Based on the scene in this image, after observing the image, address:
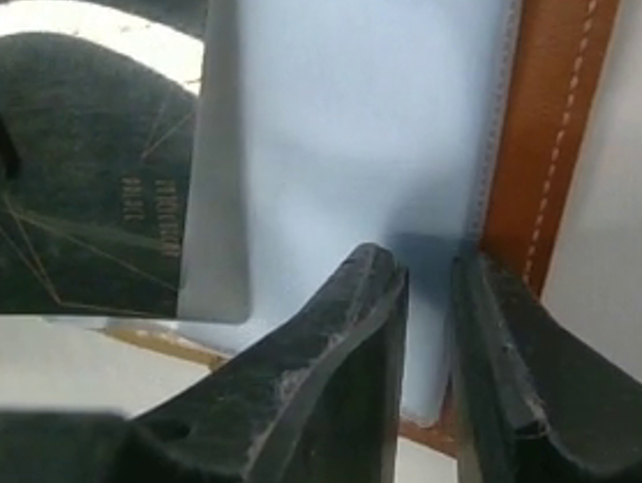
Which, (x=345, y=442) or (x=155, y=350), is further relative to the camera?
(x=155, y=350)

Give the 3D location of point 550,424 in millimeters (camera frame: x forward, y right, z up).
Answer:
(76, 19, -15)

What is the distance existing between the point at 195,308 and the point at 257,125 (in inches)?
1.55

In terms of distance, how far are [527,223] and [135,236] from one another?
0.238ft

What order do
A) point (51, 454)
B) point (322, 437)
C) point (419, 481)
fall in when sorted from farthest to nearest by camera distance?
1. point (419, 481)
2. point (322, 437)
3. point (51, 454)

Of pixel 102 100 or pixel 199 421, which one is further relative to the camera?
pixel 102 100

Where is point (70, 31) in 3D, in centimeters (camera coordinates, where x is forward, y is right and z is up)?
(16.2, -4.3, 3.7)

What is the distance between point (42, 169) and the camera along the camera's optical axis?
17.3cm

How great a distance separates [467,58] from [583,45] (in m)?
0.020

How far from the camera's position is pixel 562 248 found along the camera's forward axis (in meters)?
0.160

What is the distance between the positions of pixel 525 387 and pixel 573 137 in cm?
7.6

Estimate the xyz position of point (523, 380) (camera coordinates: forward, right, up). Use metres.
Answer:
(0.087, 0.020, -0.013)

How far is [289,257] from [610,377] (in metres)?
0.092

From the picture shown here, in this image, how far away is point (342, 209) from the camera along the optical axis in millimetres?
167

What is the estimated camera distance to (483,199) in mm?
159

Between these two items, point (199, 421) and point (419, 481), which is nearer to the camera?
point (199, 421)

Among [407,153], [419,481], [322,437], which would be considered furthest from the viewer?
[419,481]

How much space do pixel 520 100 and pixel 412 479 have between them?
82 millimetres

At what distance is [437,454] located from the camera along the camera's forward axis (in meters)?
0.184

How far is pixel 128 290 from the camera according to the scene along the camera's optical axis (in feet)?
0.592

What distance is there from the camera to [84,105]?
0.547ft

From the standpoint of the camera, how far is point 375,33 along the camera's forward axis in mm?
154

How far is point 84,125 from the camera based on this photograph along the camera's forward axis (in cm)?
16.8
